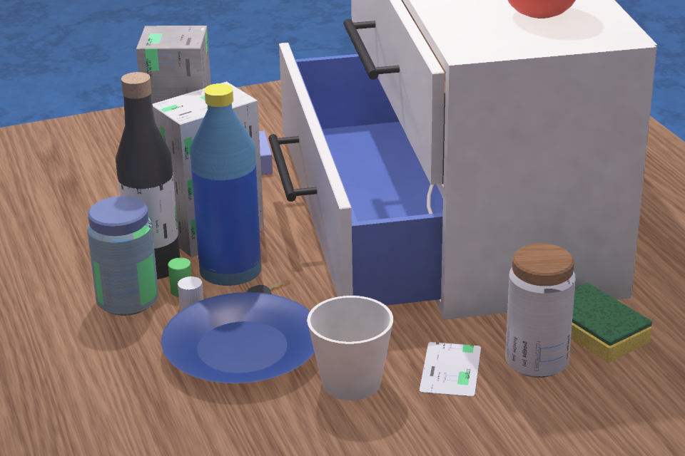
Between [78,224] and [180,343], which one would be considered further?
[78,224]

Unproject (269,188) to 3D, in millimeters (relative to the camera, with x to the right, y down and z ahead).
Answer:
(-90, -49, 1764)

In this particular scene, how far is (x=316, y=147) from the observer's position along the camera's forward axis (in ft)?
5.127

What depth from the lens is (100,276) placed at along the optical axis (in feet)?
4.920

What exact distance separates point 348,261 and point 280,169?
0.206 metres

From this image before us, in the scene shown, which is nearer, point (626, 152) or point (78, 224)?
point (626, 152)

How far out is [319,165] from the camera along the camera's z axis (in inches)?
61.21

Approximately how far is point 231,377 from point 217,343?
73 millimetres

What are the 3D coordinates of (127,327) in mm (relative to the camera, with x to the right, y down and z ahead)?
(-226, 105, 1504)

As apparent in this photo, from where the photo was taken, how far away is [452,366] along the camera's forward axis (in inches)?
56.36

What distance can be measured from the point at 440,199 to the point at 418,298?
0.720ft

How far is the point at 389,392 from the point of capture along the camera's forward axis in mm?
1398

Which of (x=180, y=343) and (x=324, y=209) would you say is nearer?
(x=180, y=343)

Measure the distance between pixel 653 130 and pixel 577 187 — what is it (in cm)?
47.1

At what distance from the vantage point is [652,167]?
1.793m

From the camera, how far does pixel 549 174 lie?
1.440 meters

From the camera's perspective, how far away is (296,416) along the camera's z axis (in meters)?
1.367
